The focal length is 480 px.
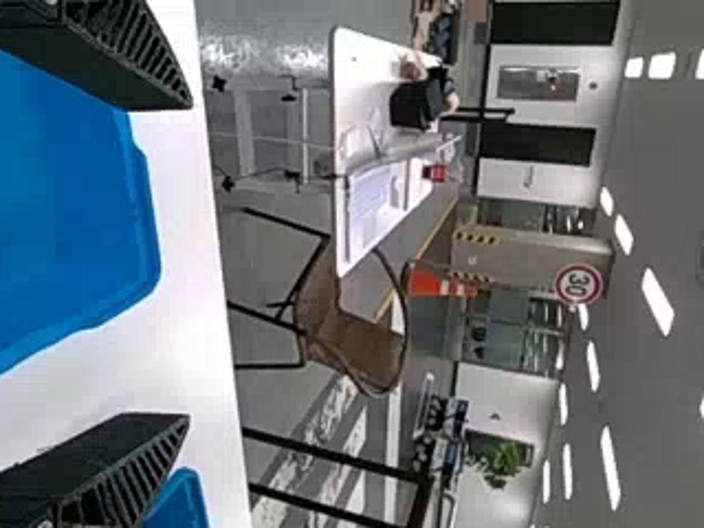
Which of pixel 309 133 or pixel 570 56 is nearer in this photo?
pixel 309 133

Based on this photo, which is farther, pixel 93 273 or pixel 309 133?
pixel 309 133

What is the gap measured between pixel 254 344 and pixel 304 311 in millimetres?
694

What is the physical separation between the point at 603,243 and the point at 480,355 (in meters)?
3.25

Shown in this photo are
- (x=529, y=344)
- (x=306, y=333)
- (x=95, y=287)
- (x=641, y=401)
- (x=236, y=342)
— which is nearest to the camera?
(x=95, y=287)

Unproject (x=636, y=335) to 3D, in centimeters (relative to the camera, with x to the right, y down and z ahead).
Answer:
(339.8, 85.4, 550.6)

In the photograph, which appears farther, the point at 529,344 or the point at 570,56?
the point at 529,344

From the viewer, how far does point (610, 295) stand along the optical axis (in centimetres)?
708.7

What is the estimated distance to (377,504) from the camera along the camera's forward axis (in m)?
5.44

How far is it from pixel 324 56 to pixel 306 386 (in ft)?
6.42

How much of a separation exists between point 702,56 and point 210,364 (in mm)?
5792

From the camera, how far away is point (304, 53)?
242.5 cm

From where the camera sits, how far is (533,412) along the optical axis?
909.8cm

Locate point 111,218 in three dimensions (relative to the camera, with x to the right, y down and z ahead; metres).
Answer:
(-0.197, -0.037, 0.397)

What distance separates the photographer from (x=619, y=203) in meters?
7.42

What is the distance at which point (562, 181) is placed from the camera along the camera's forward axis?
8954 millimetres

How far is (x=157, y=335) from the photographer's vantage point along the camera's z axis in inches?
21.28

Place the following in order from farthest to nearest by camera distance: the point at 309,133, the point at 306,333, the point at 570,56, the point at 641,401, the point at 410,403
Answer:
the point at 570,56 → the point at 410,403 → the point at 641,401 → the point at 309,133 → the point at 306,333

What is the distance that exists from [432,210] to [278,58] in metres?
4.64

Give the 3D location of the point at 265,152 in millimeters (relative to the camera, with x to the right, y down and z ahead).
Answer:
(-388, -501, 2157)

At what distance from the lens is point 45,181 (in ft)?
1.29

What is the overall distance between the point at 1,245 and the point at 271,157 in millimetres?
1897

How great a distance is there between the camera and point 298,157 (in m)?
2.45
